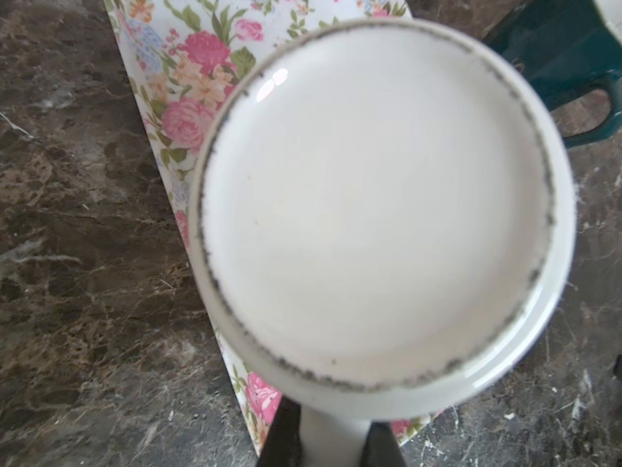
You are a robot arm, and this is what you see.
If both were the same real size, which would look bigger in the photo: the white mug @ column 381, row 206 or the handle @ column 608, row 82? the white mug
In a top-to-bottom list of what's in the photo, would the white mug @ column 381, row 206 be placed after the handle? yes
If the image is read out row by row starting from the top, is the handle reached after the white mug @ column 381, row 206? no
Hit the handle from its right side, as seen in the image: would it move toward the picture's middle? yes
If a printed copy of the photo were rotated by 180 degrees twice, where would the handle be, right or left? right
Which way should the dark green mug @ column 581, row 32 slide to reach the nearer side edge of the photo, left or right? right
